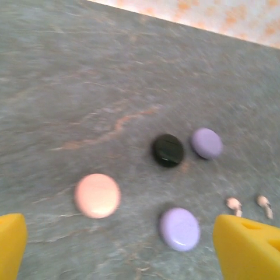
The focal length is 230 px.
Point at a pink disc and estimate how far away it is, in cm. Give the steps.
Pixel: (98, 195)
Opposite edges: (74, 196), (120, 196)
Size in pixels = 120 - 74 = 46 px
True size: about 5.1 cm
Distance = focal length * true size / size in pixels = 230 * 5.1 / 46 = 25.5 cm
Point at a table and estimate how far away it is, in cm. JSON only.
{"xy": [20, 87], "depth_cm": 30.1}
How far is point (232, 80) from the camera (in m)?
0.483
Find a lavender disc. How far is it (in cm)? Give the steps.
Pixel: (180, 229)
Opposite edges: (179, 207), (179, 250)
Size in pixels = 250 - 207 = 43 px
True size: about 4.7 cm
Distance = focal length * true size / size in pixels = 230 * 4.7 / 43 = 25.1 cm
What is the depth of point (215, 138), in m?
0.354
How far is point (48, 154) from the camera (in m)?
0.272
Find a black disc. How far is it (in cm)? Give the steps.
Pixel: (167, 149)
Opposite edges: (168, 134), (168, 167)
Size in pixels = 167 - 134 = 33 px
True size: about 4.7 cm
Distance = focal length * true size / size in pixels = 230 * 4.7 / 33 = 32.8 cm
